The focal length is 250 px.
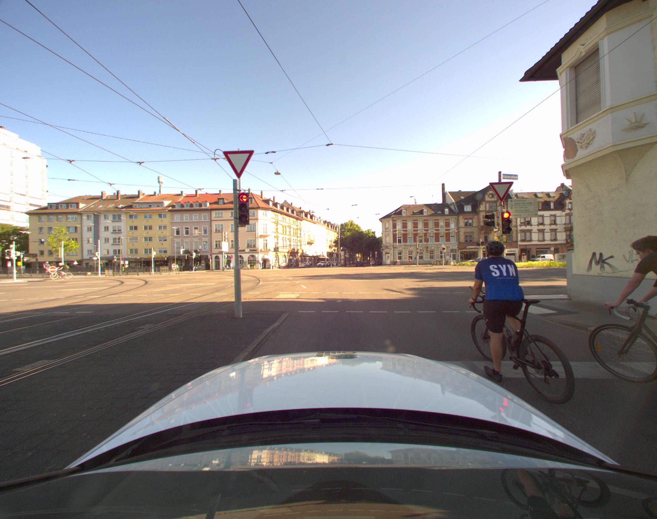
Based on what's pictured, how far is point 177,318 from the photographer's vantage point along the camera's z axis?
6.24 meters

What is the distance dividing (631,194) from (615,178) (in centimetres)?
56

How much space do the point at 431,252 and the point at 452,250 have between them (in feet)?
16.5

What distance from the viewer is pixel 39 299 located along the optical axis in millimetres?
10788

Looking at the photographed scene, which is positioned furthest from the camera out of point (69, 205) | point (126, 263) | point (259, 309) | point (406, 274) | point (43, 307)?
point (69, 205)

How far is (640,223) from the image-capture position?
5.88m

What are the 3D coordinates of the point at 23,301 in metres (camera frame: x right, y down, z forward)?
(-12.92, 1.80, 10.27)

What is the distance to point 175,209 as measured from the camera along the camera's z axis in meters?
57.9

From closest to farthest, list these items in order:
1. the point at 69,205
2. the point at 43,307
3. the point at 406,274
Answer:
the point at 43,307
the point at 406,274
the point at 69,205

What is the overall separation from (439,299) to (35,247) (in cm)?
9052

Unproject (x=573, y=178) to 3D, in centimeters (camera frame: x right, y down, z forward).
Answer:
(734, -241, 751)

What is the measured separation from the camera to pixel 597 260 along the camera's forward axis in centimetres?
682

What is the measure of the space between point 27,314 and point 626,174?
16.7 metres

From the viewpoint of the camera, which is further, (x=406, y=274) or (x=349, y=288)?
(x=406, y=274)

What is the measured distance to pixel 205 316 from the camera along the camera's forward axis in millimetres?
6431

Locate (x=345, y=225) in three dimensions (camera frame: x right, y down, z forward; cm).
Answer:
(339, -923, 7028)

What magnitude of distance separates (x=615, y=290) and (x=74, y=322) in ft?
33.3

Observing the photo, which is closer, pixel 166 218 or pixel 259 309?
pixel 259 309

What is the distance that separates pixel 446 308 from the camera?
7.43 meters

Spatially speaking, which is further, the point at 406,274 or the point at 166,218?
the point at 166,218

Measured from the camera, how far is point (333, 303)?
8252mm

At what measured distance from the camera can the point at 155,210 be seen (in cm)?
5749

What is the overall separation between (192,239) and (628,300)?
219 ft
